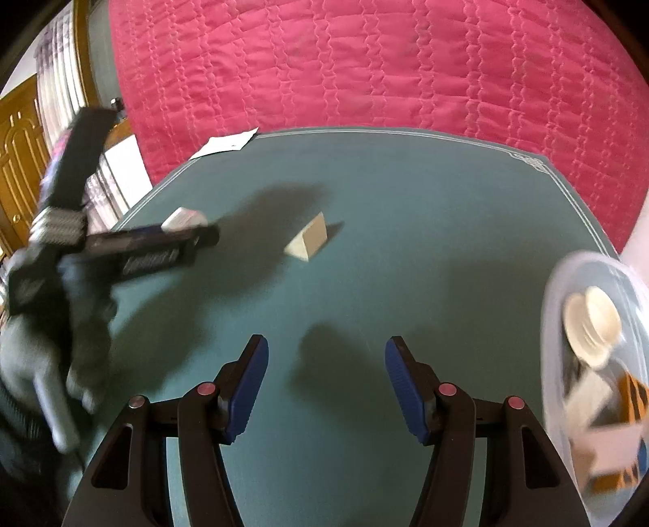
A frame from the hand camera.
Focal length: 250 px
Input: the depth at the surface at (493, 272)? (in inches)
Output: About 6.5 in.
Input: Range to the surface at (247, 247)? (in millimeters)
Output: About 220 mm.
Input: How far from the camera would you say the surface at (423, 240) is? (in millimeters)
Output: About 198 mm.
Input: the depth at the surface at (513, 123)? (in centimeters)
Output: About 33.3 cm.
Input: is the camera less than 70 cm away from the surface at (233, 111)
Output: Yes.
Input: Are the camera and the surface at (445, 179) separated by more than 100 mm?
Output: Yes.
